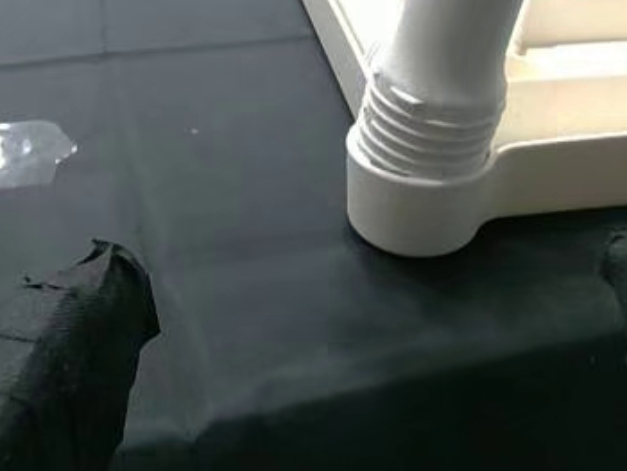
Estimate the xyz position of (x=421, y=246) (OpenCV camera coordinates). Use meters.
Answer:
(0.042, 0.004, 0.281)

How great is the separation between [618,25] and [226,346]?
1.138 ft

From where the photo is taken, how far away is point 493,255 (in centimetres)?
28.7

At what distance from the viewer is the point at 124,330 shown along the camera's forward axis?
0.095 meters

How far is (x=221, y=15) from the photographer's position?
48.2 centimetres

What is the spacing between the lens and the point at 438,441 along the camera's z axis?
24.7 cm

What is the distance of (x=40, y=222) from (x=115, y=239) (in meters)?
0.035

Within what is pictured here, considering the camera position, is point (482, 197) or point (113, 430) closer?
point (113, 430)

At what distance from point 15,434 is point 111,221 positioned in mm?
247

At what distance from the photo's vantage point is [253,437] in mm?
231

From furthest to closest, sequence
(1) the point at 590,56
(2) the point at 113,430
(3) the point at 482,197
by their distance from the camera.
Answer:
(1) the point at 590,56 → (3) the point at 482,197 → (2) the point at 113,430

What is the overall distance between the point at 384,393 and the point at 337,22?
219 millimetres

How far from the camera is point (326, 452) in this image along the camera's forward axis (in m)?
0.238

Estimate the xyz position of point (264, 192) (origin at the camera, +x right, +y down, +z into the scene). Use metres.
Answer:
(-0.022, -0.020, 0.323)

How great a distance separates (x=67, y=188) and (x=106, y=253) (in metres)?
0.241

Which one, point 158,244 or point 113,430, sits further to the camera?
point 158,244

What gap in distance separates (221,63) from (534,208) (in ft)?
0.689

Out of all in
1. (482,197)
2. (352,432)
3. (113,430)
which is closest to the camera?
(113,430)

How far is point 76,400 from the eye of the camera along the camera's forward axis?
80 mm

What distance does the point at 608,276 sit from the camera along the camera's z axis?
104 millimetres

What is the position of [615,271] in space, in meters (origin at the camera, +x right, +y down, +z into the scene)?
(0.042, 0.005, 0.101)

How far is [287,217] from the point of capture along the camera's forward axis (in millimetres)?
309

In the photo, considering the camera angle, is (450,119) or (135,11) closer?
(450,119)
